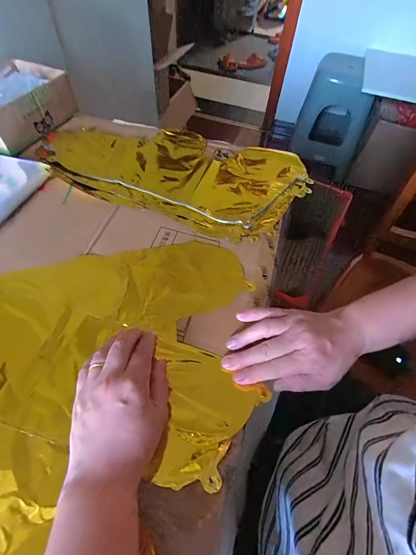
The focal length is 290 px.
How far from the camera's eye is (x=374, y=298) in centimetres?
33.9

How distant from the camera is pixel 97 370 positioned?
26.7 centimetres

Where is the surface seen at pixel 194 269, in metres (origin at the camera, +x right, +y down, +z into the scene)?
(-0.018, -0.011, 0.378)

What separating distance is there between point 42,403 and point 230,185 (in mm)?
399

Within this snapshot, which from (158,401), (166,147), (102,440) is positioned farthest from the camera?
(166,147)

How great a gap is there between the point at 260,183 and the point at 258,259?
5.84 inches

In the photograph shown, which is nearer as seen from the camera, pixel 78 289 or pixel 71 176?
pixel 78 289

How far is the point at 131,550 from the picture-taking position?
7.83 inches

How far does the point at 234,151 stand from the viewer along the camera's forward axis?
0.530m

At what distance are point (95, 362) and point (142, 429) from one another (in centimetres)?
7.8

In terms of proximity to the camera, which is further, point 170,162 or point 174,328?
point 170,162

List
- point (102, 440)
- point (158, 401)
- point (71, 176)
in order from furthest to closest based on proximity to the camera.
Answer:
point (71, 176) → point (158, 401) → point (102, 440)

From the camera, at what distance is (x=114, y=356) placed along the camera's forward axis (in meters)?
0.268

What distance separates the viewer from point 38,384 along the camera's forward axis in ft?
0.949

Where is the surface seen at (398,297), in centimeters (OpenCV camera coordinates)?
(21.7, 2.3, 32.9)

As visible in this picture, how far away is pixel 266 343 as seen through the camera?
0.301 m

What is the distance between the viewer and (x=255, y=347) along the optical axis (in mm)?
303

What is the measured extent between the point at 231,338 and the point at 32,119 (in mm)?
514

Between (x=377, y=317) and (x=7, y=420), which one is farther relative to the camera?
(x=377, y=317)

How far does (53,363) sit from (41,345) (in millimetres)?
28

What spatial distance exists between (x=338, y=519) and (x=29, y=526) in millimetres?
257

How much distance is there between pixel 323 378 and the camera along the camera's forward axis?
292 millimetres

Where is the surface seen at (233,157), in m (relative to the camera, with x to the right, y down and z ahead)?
(0.046, -0.217, 0.524)
